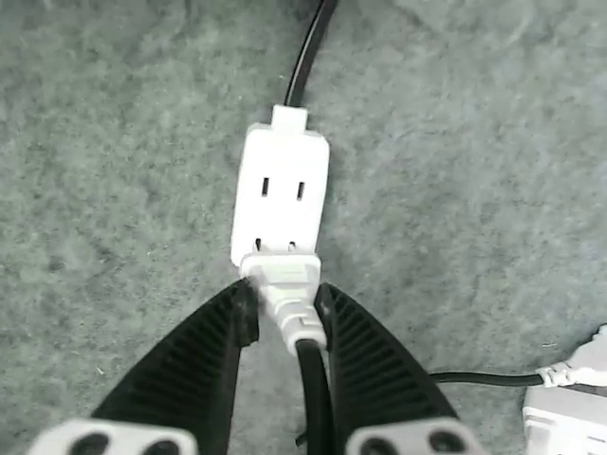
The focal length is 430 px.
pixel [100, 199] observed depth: 161 millimeters
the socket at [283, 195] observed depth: 143 millimeters
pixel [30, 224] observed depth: 161 millimeters
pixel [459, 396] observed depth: 226 millimeters
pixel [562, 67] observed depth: 162 millimeters
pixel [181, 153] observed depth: 157 millimeters
